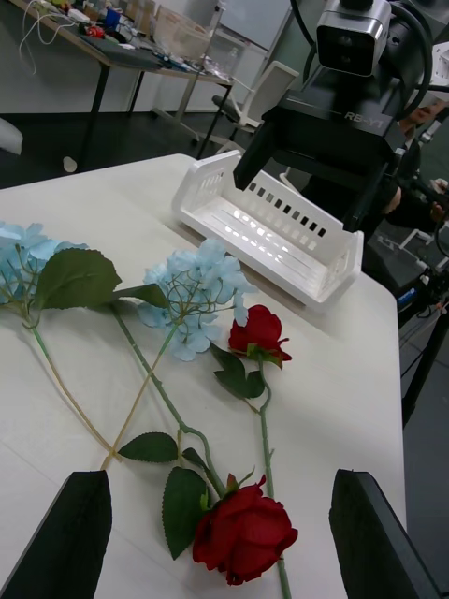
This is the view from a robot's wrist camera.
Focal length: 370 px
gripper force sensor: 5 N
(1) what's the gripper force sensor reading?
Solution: 5 N
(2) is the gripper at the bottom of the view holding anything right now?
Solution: no, its jaws are open and nothing is gripped between them.
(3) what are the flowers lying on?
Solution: a white tabletop
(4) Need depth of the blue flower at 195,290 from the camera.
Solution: about 18.2 inches
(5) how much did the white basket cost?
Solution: can't tell from the photo
